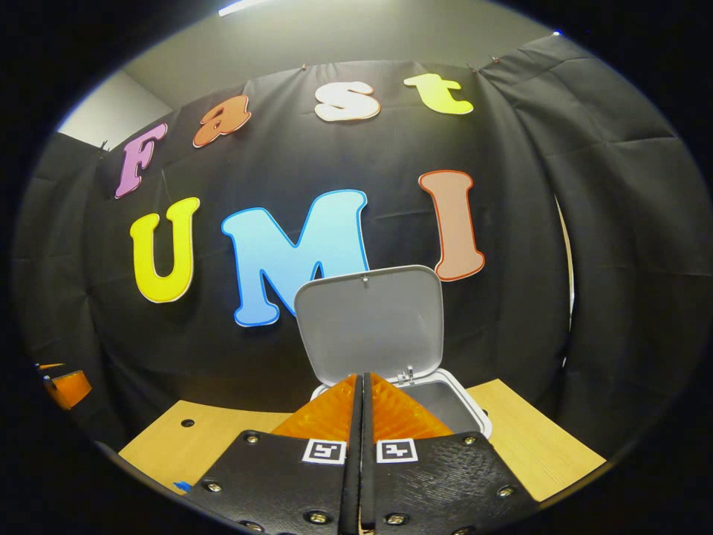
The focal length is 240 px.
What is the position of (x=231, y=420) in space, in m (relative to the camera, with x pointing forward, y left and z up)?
(0.522, 0.409, -0.550)

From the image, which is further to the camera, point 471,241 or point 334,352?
point 471,241

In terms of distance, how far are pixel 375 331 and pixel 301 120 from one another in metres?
0.646

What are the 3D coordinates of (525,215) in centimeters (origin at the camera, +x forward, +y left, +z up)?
(53.4, -47.9, 17.5)

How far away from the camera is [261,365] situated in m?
0.542

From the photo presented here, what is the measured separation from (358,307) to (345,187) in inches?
14.05

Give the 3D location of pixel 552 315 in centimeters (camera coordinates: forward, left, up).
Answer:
(50.9, -58.2, -15.6)

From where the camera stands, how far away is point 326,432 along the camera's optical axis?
0.073 metres

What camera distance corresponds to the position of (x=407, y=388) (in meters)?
0.316

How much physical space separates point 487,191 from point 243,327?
764 mm

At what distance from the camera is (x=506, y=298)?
1.881 ft

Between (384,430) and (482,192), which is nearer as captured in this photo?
(384,430)

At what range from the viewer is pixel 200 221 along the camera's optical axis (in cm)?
51.9

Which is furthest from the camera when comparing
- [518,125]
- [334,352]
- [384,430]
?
[518,125]

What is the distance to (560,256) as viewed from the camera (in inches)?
19.54

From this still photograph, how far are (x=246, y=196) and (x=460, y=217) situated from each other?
1.776 feet

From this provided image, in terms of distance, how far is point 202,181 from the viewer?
0.522 meters

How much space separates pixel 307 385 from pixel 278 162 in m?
0.666

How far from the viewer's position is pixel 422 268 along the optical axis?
0.290 metres

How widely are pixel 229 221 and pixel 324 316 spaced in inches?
15.92

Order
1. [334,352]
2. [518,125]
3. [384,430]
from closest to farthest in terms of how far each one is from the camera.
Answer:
[384,430] < [334,352] < [518,125]

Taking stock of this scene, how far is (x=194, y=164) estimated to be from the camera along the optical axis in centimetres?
52.1
